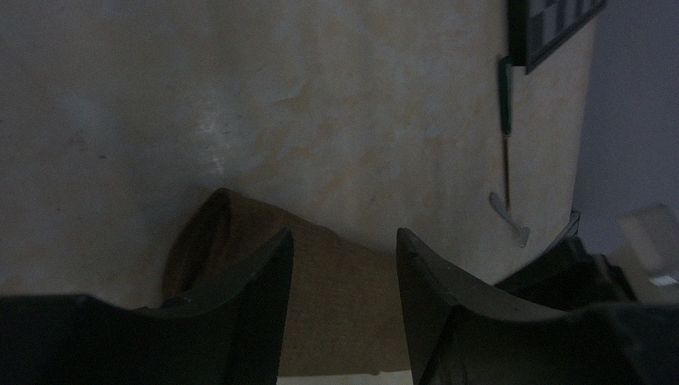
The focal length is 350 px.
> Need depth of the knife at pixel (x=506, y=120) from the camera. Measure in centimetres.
37.2
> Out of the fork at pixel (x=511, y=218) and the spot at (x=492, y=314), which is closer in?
spot at (x=492, y=314)
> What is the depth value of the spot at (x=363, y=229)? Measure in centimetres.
24.4
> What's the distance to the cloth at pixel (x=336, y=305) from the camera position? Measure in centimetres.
21.6
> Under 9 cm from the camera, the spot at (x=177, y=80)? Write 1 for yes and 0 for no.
0
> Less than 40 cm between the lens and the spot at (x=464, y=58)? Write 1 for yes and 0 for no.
1
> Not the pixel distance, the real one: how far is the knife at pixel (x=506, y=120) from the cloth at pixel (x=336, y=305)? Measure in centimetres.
28.0
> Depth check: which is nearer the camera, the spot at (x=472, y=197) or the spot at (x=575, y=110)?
spot at (x=472, y=197)
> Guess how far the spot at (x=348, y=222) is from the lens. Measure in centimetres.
23.2
